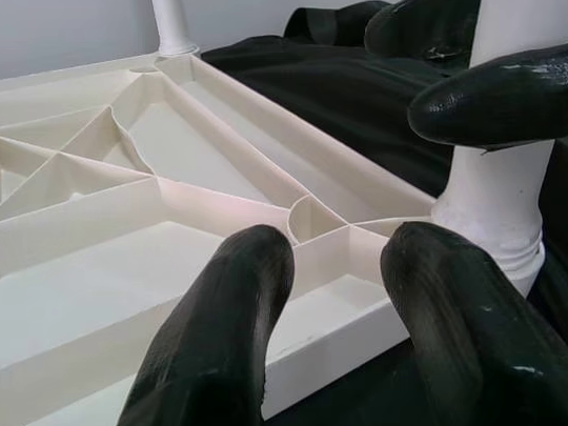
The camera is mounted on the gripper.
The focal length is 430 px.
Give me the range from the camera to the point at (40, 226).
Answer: Around 18.6 centimetres
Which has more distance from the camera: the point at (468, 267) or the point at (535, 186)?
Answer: The point at (535, 186)
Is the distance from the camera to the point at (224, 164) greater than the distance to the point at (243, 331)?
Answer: Yep
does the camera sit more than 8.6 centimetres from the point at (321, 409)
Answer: Yep
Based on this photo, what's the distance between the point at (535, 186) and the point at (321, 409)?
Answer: Around 10.0 centimetres
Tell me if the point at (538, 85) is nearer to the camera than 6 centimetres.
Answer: Nope
